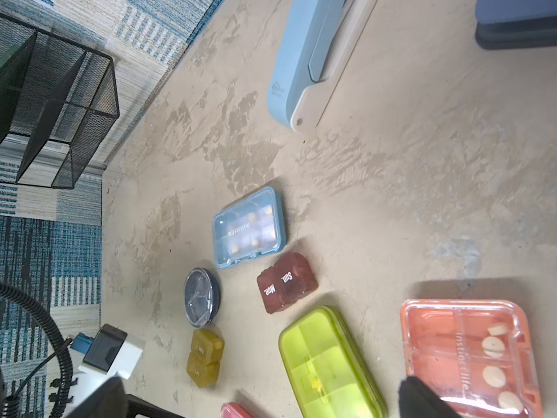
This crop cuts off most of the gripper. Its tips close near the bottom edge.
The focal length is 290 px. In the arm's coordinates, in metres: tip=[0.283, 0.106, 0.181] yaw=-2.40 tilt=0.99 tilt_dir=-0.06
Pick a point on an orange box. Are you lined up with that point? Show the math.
Orange box: pixel (470, 366)
Spot straight below the gripper: (432, 341)
Error right in the image ≈ 0.020 m
Error up in the image ≈ -0.012 m
Image right, in the arm's axes = (cos(yaw), sin(yaw)) = (cos(-2.40), sin(-2.40)) = (-0.737, -0.675)
Image up, in the arm's axes = (-sin(yaw), cos(yaw)) = (0.675, -0.737)
Move = error right × image right + error up × image up = 0.020 × (-0.737, -0.675) + (-0.012) × (0.675, -0.737) = (-0.023, -0.005) m
Goal = tip + move = (0.283, 0.106) + (-0.023, -0.005) = (0.260, 0.101) m
Distance to move = √((-0.023)² + (-0.005)²) = 0.024 m
Lined up (within 0.02 m)? 0.024 ≥ 0.02, so no
